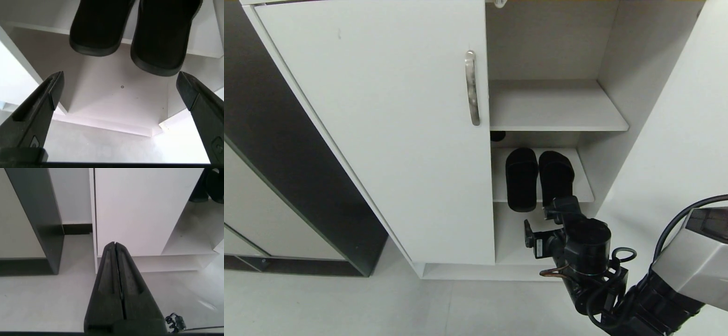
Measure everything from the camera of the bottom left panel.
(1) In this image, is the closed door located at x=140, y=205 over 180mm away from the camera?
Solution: yep
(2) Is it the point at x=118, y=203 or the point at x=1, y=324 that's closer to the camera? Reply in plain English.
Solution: Looks like the point at x=118, y=203.
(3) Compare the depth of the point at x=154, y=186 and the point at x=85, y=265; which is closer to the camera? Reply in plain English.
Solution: That would be the point at x=154, y=186.
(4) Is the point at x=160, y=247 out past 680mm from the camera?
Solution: nope
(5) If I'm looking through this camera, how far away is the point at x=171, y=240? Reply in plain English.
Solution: Depth: 622mm.
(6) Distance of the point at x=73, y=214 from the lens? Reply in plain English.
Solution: Approximately 706mm.
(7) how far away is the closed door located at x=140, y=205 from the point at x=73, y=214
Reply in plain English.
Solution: The distance is about 398mm.
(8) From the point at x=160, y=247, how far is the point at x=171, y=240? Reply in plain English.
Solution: About 109mm.
